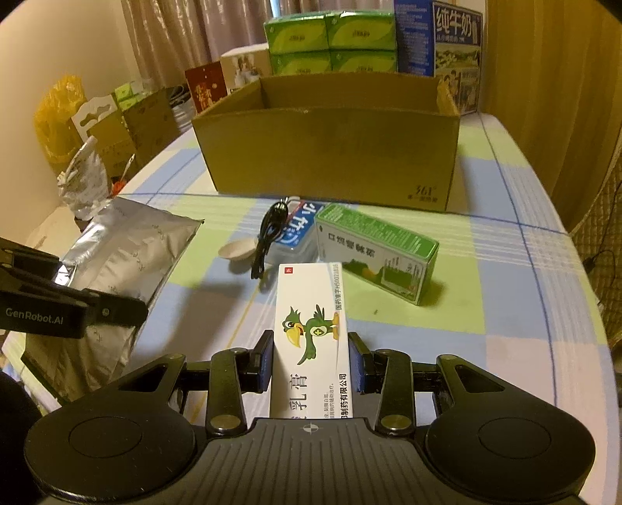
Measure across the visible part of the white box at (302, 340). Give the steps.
Real size ≈ 3.4 cm
Edges: (273, 341), (347, 340)
Size in pixels = √((347 - 273)² + (341 - 340)²) = 74 px
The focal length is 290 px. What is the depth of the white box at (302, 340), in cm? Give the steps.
Depth = focal length · real size / size in pixels = 290 · 3.4 / 74 = 13.3 cm
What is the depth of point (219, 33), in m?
1.166
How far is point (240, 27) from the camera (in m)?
1.151
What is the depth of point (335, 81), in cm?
42.8
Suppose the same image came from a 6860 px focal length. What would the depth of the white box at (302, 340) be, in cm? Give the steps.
Depth = focal length · real size / size in pixels = 6860 · 3.4 / 74 = 315.2 cm
